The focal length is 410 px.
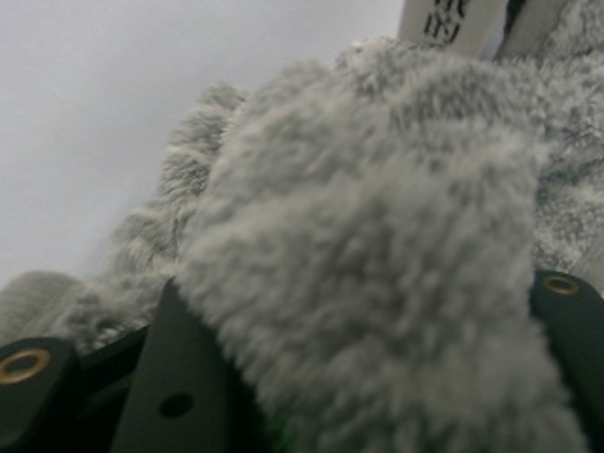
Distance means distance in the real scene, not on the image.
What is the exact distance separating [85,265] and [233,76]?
7.5 centimetres

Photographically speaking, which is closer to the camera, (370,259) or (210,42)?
(370,259)

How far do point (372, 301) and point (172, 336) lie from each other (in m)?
0.034

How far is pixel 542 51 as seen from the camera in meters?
0.100

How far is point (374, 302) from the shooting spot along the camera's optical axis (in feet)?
0.193

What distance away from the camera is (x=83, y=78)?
0.468 ft

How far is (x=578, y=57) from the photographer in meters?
0.102

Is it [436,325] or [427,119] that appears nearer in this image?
[436,325]

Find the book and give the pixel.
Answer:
(459,21)

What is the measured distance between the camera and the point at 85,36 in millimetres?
147

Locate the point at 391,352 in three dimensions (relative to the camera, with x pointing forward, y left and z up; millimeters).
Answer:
(56, -12, -17)

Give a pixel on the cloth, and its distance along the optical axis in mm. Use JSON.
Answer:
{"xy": [374, 274], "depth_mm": 60}

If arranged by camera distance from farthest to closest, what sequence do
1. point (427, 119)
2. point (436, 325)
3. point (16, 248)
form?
point (16, 248)
point (427, 119)
point (436, 325)

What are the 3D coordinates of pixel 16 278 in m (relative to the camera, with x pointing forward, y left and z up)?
(0.121, 0.080, -0.015)

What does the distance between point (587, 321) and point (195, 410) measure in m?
0.062

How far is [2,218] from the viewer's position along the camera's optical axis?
0.431ft

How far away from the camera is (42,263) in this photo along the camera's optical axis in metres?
0.127

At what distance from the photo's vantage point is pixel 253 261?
2.75 inches

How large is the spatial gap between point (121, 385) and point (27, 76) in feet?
0.402
